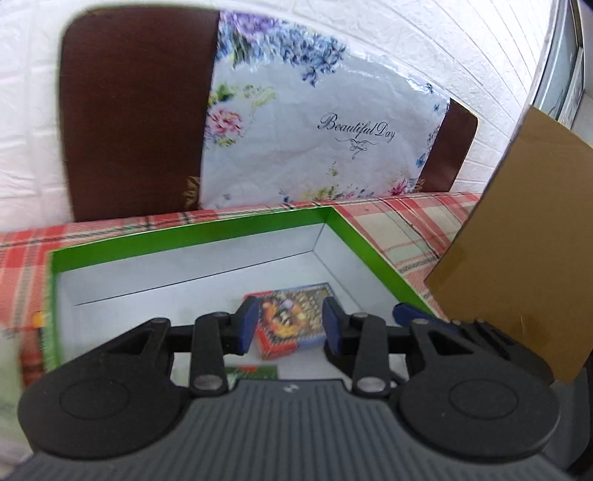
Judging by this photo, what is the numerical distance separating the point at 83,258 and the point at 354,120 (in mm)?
382

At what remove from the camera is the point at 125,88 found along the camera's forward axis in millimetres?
212

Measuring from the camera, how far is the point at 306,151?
37.7 centimetres

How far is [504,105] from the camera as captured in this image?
2.048 feet

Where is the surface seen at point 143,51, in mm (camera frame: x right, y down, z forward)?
(-142, -185, 197)

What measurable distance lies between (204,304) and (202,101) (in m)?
0.210

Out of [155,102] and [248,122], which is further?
[248,122]

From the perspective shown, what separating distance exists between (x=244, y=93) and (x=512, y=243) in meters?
0.338

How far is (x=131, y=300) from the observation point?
0.701 feet

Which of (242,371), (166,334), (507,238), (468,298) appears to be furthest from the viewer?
(468,298)

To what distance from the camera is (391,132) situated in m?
0.433

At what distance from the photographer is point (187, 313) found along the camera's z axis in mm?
225

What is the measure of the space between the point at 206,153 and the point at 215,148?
12 millimetres

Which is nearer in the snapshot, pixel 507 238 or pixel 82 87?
pixel 82 87

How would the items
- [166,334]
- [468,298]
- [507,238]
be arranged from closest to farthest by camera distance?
[166,334] → [507,238] → [468,298]

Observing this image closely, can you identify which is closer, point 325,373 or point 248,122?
point 325,373

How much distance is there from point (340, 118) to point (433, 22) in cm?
28.9

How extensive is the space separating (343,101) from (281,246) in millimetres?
223

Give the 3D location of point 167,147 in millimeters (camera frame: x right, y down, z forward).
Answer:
(-136, -103, 279)

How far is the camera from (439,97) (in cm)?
43.2

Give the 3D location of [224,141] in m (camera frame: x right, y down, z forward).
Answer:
(-0.076, -0.115, 0.306)

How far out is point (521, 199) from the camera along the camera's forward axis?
0.211 metres

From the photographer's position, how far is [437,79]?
1.404 ft
